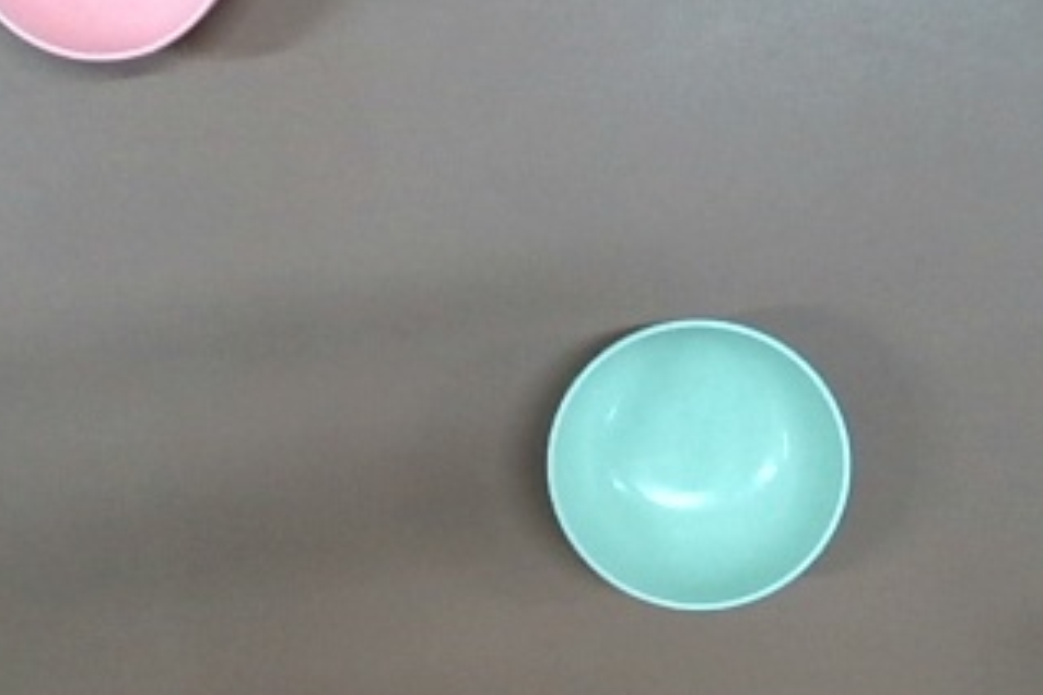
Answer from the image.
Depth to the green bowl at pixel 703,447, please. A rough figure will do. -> Looks like 62 centimetres.
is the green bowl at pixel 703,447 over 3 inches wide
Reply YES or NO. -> YES
